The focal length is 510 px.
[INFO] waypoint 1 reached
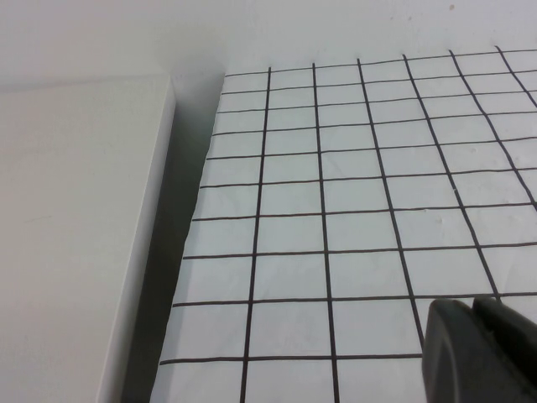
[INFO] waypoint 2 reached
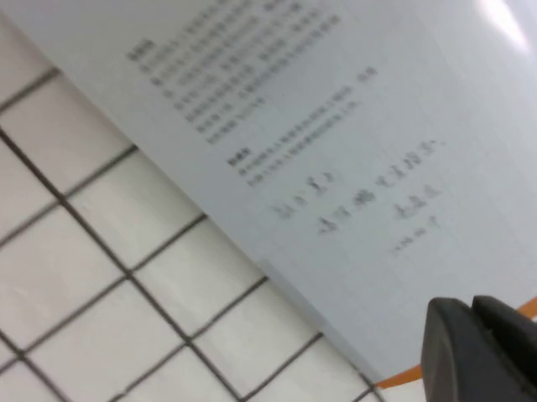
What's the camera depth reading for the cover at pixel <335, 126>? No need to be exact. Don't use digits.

Two hundred forty-one millimetres.

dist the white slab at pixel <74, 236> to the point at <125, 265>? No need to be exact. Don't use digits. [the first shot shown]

Fifty-six millimetres.

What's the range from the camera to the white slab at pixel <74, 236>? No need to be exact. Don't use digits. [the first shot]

Three hundred eighty millimetres.

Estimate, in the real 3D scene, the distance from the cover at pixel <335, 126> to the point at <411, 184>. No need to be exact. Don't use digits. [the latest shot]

Fifty millimetres.

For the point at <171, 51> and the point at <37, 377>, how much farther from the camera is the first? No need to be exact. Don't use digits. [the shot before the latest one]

Two hundred thirty-seven millimetres.

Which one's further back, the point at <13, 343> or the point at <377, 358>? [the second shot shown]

The point at <377, 358>.

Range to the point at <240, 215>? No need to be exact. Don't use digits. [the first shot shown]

Three hundred seventy-six millimetres.

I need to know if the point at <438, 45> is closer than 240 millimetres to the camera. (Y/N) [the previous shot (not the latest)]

N.

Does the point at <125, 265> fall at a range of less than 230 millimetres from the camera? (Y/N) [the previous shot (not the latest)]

N.

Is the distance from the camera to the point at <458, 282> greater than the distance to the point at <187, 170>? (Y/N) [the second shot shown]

Y.

